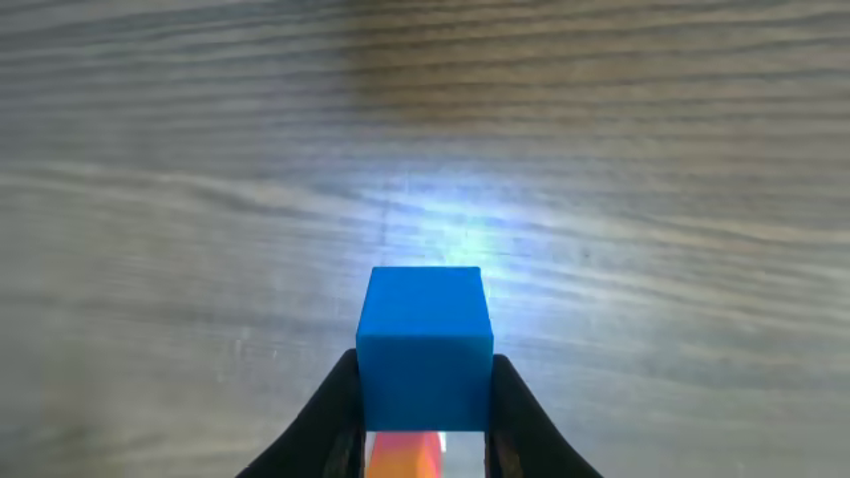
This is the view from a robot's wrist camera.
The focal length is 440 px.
Prompt: need width of the small blue cube at [423, 331]
Response: approximately 25 mm

Prompt: Tell me the distance from the camera to the small blue cube at [423, 331].
Response: approximately 81 mm

